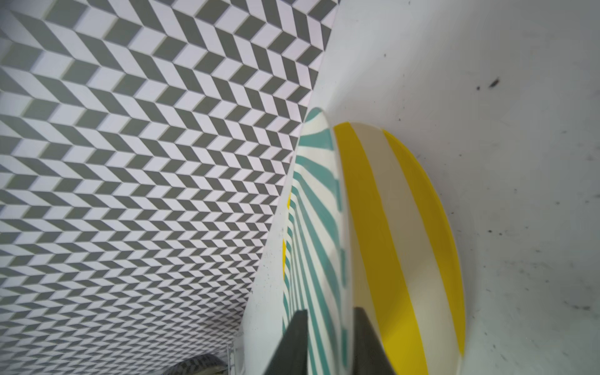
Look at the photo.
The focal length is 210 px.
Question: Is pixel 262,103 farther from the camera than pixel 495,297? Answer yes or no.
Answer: Yes

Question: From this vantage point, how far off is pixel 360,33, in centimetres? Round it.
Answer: The camera is 20 centimetres from pixel 360,33.

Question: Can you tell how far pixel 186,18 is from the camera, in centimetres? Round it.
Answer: Roughly 21 centimetres.

